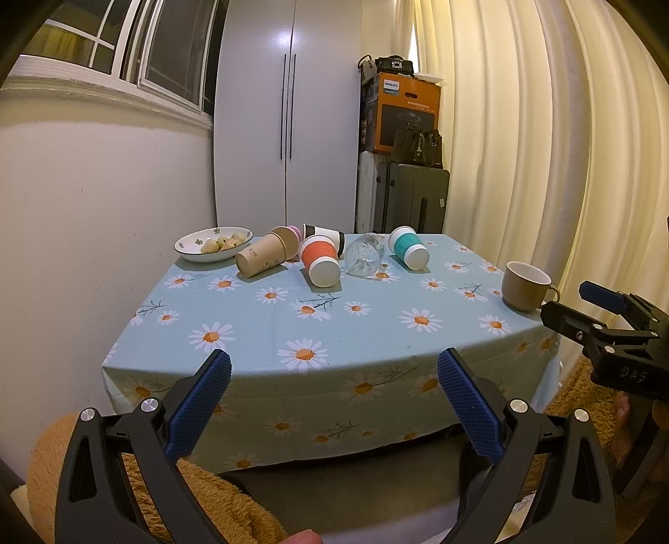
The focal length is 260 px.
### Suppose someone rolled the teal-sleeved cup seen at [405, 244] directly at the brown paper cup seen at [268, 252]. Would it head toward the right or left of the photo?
Left

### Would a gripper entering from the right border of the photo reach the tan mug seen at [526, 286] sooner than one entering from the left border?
Yes

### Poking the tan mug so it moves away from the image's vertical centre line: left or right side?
Left

